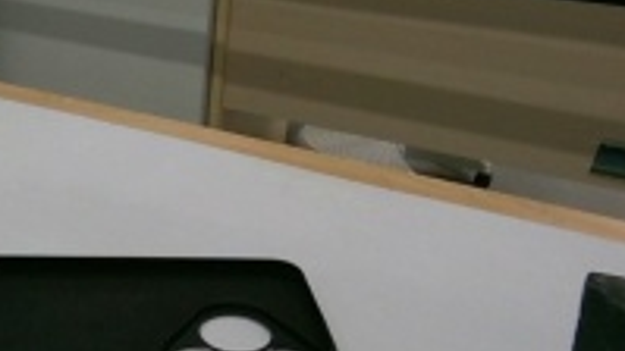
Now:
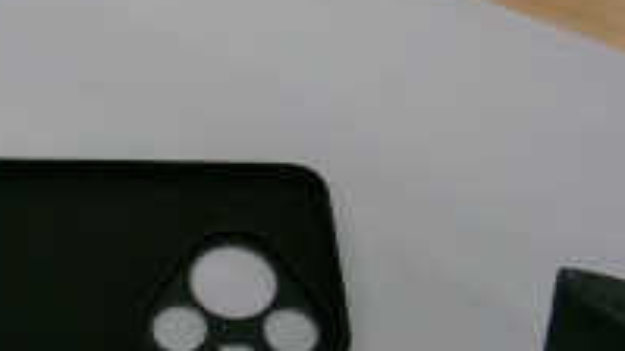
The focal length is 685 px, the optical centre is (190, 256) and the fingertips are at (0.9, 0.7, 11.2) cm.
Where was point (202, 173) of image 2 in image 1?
[204, 269]
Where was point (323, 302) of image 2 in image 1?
[311, 339]
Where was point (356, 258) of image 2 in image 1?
[335, 321]
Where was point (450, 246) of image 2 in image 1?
[411, 315]
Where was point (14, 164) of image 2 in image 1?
[53, 260]
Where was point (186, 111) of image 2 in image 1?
[187, 241]
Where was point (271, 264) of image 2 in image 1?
[265, 325]
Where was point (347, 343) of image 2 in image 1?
out of view
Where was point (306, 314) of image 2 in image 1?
out of view
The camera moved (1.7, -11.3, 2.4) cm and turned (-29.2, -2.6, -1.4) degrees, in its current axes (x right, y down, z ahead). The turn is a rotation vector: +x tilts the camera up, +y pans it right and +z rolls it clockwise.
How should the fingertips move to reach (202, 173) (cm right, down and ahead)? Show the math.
Same point in image 1: (204, 269)
Lens distortion: small
Without the rotation = (204, 269) rotated by (29.2, 2.6, 1.4) degrees = (244, -110)
Parallax in y = -110 - 173 = -283 px
Pixels from centre = -110 - 256 = -366 px
Depth = (focal length * move down - pixels from centre * move ahead) / parallax = (685 * (-11.3) - (-366) * 2.4) / (-283) = (-7740.5 - (-878.4)) / (-283) = -6862.1 / (-283) = 24.2 cm
Right of the camera = (x - centre x) * depth / focal length = (202 - 190) * 24.2 / 685 = 0.4 cm
Down from the camera = (y - centre y) * depth / focal length = (173 - 256) * 24.2 / 685 = -2.9 cm
From the fingertips = (right, down, depth) - fingertips = (0.4, -2.9, 24.2) - (0.9, 0.7, 11.2) = (-0.5, -3.6, 13.0) cm
Between the fingers? no
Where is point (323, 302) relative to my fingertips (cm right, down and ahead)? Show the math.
Same point in image 1: (311, 339)
Lens distortion: small
Without the rotation = (311, 339) rotated by (29.2, 2.6, 1.4) degrees = (356, -22)
Parallax in y = -22 - 302 = -324 px
Pixels from centre = -22 - 256 = -278 px
Depth = (focal length * move down - pixels from centre * move ahead) / parallax = (685 * (-11.3) - (-278) * 2.4) / (-324) = (-7740.5 - (-667.2)) / (-324) = -7073.3 / (-324) = 21.8 cm
Right of the camera = (x - centre x) * depth / focal length = (323 - 190) * 21.8 / 685 = 4.2 cm
Down from the camera = (y - centre y) * depth / focal length = (302 - 256) * 21.8 / 685 = 1.5 cm
From the fingertips = (right, down, depth) - fingertips = (4.2, 1.5, 21.8) - (0.9, 0.7, 11.2) = (3.3, 0.8, 10.6) cm
Between the fingers? no
